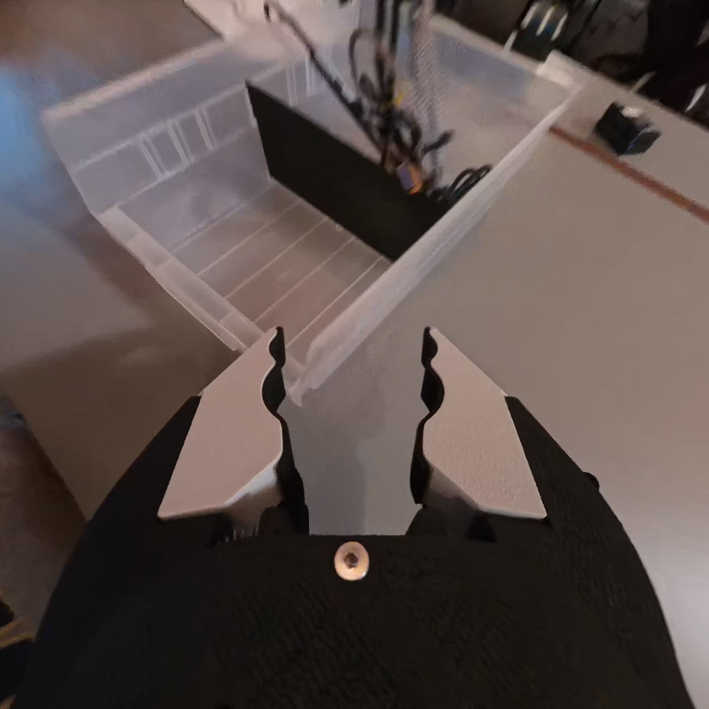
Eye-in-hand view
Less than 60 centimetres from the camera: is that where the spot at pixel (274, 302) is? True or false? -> True.
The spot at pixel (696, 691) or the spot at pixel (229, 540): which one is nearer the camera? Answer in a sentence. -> Of the spot at pixel (229, 540) and the spot at pixel (696, 691), the one nearer the lens is the spot at pixel (229, 540).
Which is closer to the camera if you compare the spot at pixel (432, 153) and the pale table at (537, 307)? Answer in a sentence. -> For the spot at pixel (432, 153) versus the pale table at (537, 307), closer to the camera is the spot at pixel (432, 153).
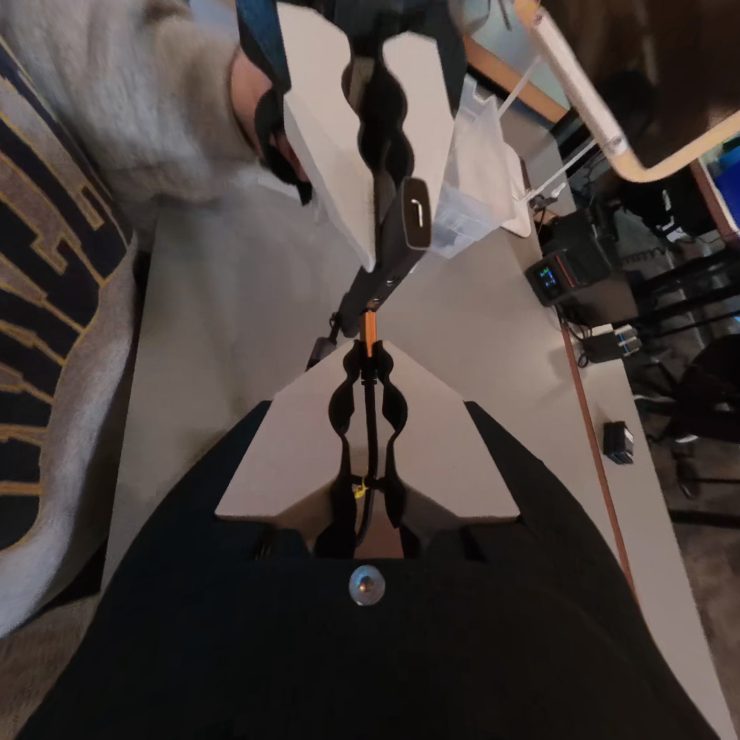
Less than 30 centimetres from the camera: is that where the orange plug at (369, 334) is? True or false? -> True.
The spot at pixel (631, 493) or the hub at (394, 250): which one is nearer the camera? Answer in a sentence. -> Of the hub at (394, 250) and the spot at pixel (631, 493), the one nearer the lens is the hub at (394, 250).
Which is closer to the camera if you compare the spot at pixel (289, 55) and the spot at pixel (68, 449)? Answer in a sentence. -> For the spot at pixel (289, 55) versus the spot at pixel (68, 449), closer to the camera is the spot at pixel (289, 55).
